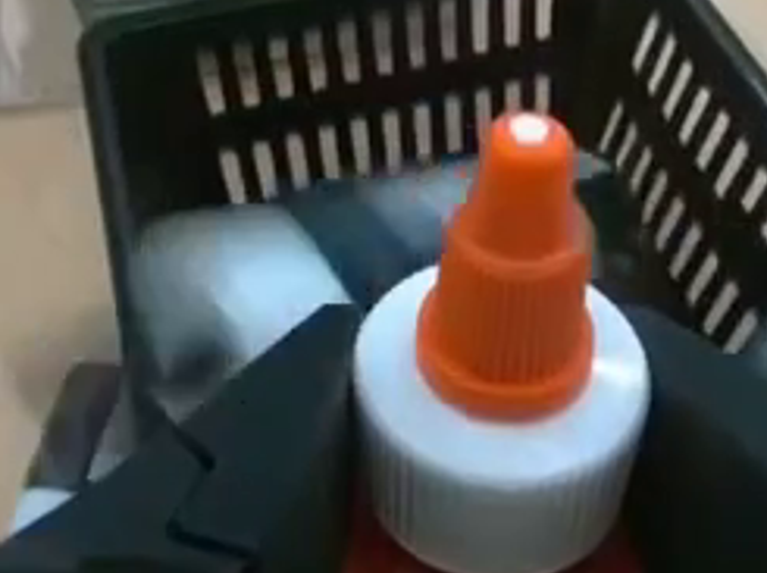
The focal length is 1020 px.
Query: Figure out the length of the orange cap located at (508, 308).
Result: around 2.5 cm
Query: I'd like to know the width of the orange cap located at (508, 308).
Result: around 1.2 cm
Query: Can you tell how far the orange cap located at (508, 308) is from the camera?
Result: around 8.1 cm
